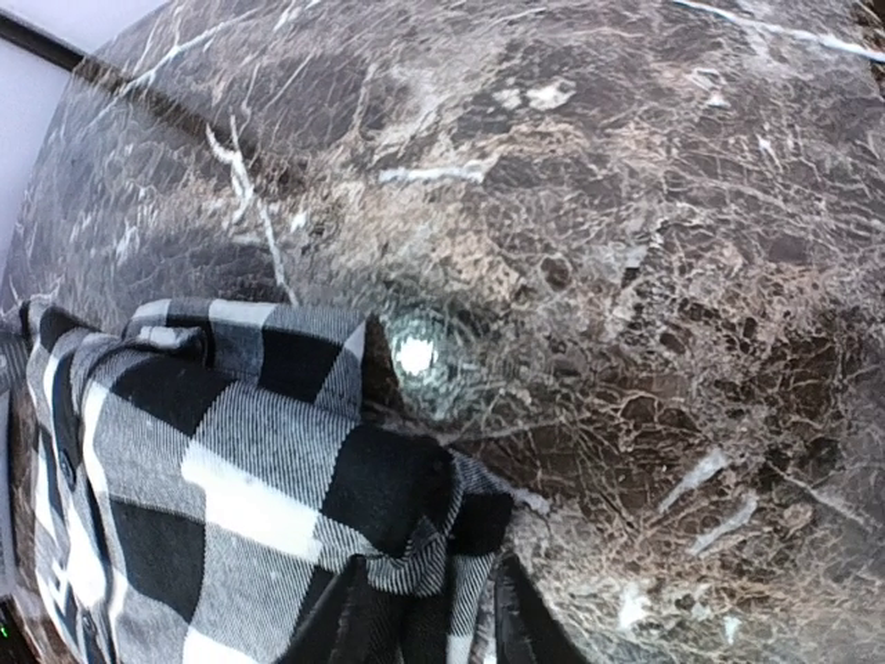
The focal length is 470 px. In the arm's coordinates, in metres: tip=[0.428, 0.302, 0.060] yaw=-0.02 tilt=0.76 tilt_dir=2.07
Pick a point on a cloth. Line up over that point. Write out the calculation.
Cloth: pixel (213, 477)
Where the gripper would land: (463, 553)
Gap right in the image ≈ -0.054 m
Gap up in the image ≈ 0.018 m
Image right, in the arm's axes = (cos(yaw), sin(yaw)) = (cos(-0.02), sin(-0.02)) = (1.000, -0.020)
Image up, in the arm's axes = (-sin(yaw), cos(yaw)) = (0.020, 1.000)
Move = gap right × image right + gap up × image up = -0.054 × (1.000, -0.020) + 0.018 × (0.020, 1.000) = (-0.054, 0.019) m
Target = tip + move = (0.428, 0.302) + (-0.054, 0.019) = (0.374, 0.321) m
Length of the move = √((-0.054)² + 0.019²) = 0.057 m
Lined up before the move (within 0.02 m)? 0.057 ≥ 0.02, so no
